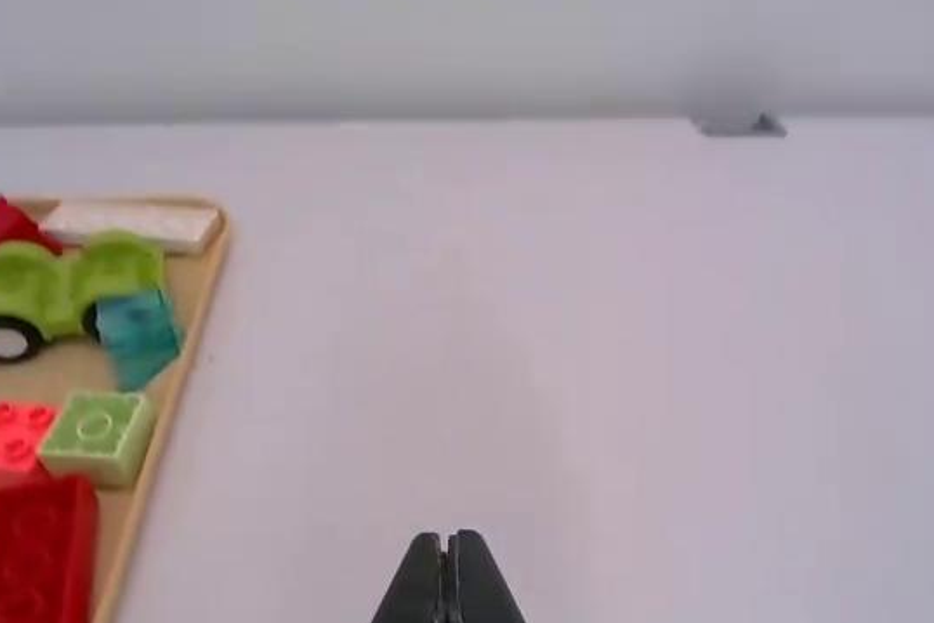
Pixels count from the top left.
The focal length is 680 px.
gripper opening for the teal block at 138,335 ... 3.3 centimeters
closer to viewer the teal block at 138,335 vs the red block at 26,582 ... The red block
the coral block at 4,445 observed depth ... 26.3 centimeters
